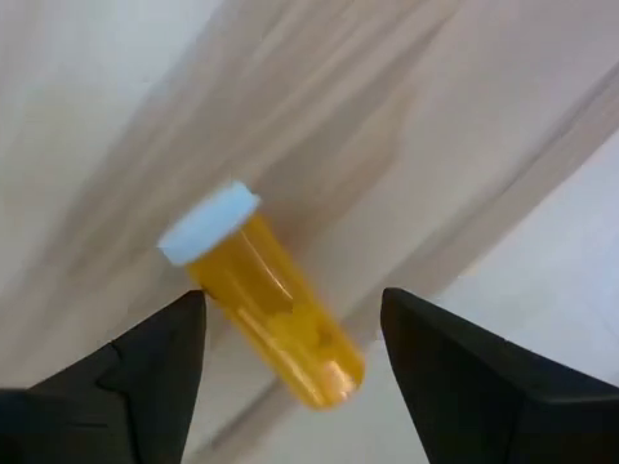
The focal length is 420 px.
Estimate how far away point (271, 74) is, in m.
0.115
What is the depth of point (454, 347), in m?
0.074
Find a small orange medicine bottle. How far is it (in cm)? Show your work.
Position in the image: (218, 242)
Opposite edges: (194, 208), (359, 384)
Apparent size = sqrt((359 - 194)^2 + (384 - 208)^2) = 241 px
Physical size ≈ 6.6 cm
Depth = focal length * physical size / apparent size = 420 * 6.6 / 241 = 11.5 cm
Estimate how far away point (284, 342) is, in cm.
11.1
